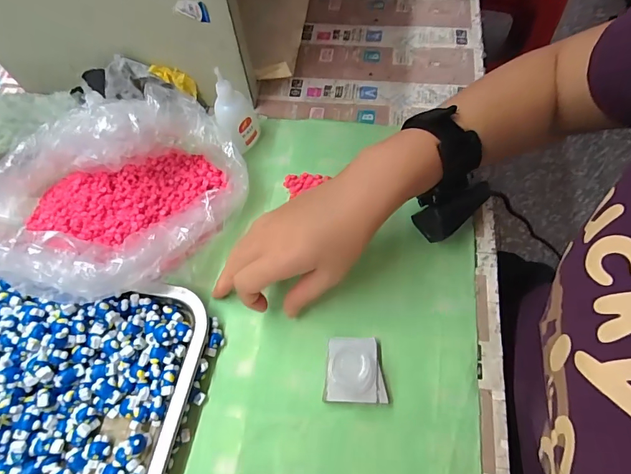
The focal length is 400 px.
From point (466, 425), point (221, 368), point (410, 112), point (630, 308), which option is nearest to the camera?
point (630, 308)

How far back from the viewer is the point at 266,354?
1.094 feet

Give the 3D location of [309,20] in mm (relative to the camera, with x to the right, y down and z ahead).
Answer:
(-7, -272, 500)

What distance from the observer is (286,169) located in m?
0.412

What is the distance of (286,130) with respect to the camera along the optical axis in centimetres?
43.4

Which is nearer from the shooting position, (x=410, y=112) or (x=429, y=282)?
(x=429, y=282)

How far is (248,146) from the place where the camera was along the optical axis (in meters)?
0.421

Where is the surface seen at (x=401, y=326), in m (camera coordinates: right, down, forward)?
(0.073, 0.077, 0.339)

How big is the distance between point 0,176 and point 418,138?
382 millimetres

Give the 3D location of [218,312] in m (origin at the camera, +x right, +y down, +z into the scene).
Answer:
(-0.086, 0.067, 0.353)

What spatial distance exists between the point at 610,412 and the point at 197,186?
1.149ft

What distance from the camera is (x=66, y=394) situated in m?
0.306

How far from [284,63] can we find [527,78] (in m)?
0.249

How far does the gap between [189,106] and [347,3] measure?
0.275 m

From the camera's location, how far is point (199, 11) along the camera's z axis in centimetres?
35.4

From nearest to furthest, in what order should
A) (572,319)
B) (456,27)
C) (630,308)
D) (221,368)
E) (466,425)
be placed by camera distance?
1. (630,308)
2. (572,319)
3. (466,425)
4. (221,368)
5. (456,27)

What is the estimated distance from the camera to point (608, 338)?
0.192m

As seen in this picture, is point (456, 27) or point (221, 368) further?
point (456, 27)

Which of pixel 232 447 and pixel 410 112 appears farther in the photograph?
pixel 410 112

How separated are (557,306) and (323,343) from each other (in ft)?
0.578

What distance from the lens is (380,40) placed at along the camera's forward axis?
0.478m

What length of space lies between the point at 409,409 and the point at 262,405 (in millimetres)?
115

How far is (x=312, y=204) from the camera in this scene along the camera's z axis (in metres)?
0.302
